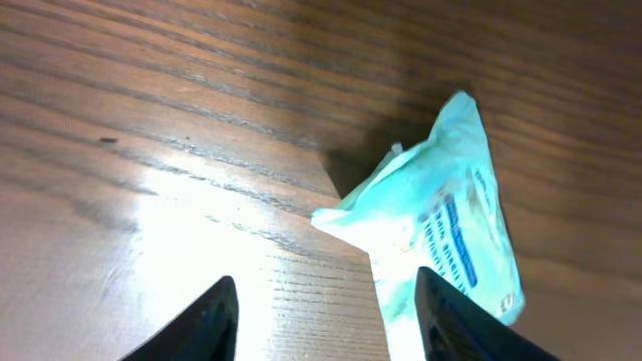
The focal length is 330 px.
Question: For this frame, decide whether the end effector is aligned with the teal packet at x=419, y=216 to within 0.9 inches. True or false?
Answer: false

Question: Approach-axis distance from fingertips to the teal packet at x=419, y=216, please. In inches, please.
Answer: 1.5 inches

